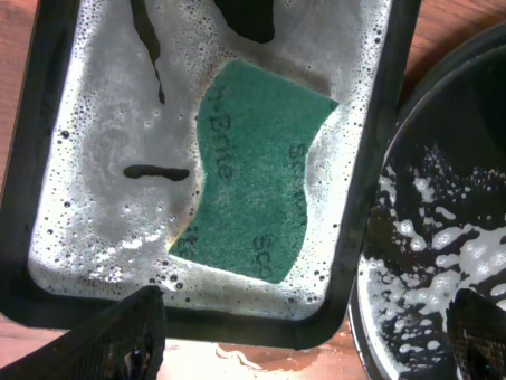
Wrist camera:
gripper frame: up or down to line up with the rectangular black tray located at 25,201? Move down.
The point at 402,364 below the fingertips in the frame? Yes.
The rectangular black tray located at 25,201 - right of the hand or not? No
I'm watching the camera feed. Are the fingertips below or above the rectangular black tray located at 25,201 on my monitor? In the image, the fingertips are below the rectangular black tray located at 25,201.
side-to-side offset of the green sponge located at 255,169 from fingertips My estimate is 2.9 centimetres left.
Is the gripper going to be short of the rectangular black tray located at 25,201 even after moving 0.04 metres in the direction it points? Yes
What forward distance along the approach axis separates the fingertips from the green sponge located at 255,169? 11.6 centimetres from the fingertips.
